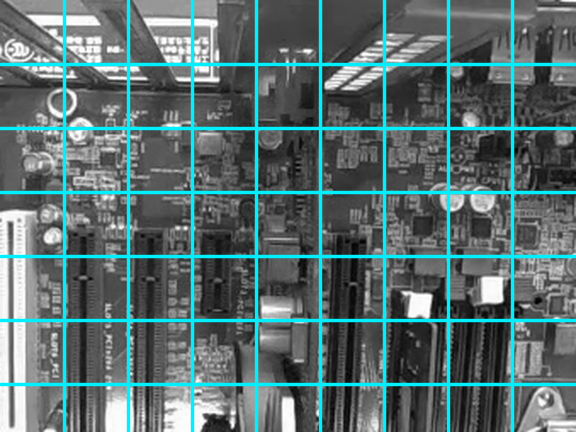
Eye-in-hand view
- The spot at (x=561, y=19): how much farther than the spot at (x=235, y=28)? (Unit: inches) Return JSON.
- {"result_in": 2.5}
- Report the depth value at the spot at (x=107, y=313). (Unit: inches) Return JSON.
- {"result_in": 8.1}
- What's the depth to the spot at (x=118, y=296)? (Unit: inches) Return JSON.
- {"result_in": 8.1}
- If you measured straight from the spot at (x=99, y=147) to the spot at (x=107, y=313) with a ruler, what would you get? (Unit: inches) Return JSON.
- {"result_in": 2.1}
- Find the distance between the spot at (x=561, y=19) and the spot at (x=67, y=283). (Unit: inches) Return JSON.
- {"result_in": 6.3}
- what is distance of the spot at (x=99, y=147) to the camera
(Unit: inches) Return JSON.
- {"result_in": 8.0}
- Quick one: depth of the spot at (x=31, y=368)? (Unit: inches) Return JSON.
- {"result_in": 7.8}
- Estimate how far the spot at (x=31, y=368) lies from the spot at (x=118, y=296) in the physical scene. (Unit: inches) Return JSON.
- {"result_in": 1.3}
